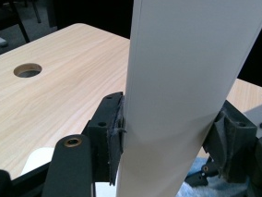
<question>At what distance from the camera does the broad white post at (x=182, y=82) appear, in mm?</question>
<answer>approximately 74 mm</answer>
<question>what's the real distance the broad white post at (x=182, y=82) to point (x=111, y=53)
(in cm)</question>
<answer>approximately 42.2 cm</answer>
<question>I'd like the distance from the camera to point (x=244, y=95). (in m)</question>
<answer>approximately 0.405 m</answer>
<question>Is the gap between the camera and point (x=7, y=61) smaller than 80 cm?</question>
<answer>yep</answer>
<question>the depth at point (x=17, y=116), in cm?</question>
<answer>approximately 32.0 cm</answer>
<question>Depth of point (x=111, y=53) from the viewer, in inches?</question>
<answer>approximately 18.9 in</answer>
